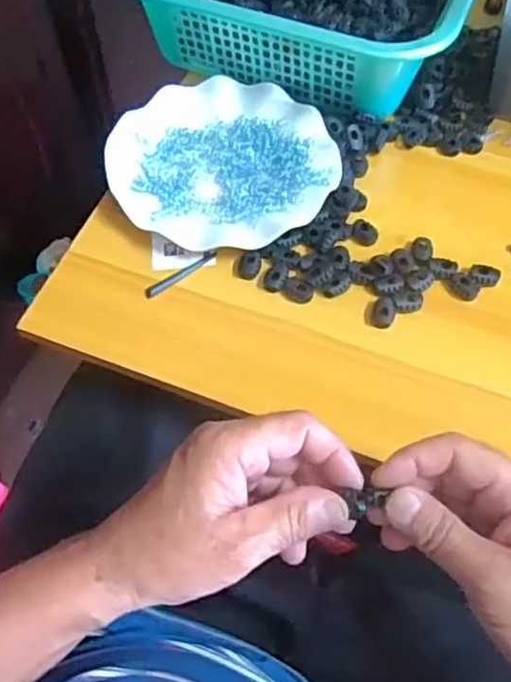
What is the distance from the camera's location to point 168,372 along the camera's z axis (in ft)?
1.543

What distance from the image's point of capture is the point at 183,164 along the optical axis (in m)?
0.537

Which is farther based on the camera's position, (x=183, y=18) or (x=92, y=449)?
(x=183, y=18)

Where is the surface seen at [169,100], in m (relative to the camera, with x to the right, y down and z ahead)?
(-0.076, -0.212, 0.560)

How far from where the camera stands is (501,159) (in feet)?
1.798

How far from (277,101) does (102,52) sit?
13.63 inches

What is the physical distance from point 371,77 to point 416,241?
0.475 ft

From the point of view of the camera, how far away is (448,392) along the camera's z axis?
454 millimetres

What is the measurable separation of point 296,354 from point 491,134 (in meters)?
0.277

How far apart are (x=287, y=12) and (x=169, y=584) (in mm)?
512

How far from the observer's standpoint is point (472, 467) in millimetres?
325

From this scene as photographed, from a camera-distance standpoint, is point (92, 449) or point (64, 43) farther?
point (64, 43)

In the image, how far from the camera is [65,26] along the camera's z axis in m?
0.747

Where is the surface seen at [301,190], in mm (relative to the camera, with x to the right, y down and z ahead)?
(36, -120, 512)

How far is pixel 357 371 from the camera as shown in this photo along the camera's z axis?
1.523ft

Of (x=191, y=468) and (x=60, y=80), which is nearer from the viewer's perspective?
(x=191, y=468)

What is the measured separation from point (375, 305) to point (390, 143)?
6.70 inches

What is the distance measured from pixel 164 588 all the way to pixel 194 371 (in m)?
0.185

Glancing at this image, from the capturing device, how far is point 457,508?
0.357 meters

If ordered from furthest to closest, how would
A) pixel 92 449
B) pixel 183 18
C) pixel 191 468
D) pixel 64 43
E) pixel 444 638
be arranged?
pixel 64 43 > pixel 183 18 > pixel 92 449 > pixel 444 638 > pixel 191 468

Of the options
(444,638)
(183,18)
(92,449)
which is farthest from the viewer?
(183,18)

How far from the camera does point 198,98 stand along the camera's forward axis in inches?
22.27

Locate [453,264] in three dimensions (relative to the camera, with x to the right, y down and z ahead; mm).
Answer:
(150, -58, 493)
